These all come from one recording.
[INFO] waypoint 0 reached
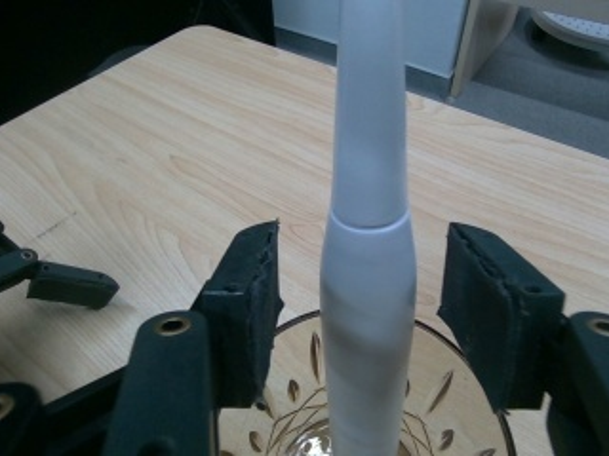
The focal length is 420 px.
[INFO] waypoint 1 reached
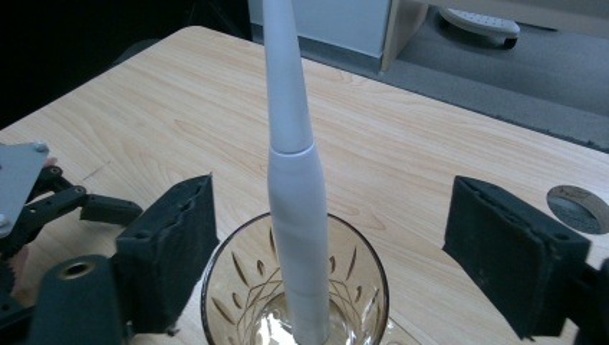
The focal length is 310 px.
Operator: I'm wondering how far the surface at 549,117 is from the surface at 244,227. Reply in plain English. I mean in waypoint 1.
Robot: Just about 1444 mm.
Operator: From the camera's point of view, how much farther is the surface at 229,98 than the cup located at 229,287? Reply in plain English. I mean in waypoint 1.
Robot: The surface at 229,98 sits 216 mm further back.
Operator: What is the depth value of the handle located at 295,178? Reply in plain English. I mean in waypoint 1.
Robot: Somewhere near 111 mm.
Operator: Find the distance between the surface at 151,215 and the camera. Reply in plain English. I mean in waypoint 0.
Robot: That's 294 mm.
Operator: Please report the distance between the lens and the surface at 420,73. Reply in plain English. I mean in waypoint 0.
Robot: I'd estimate 1355 mm.
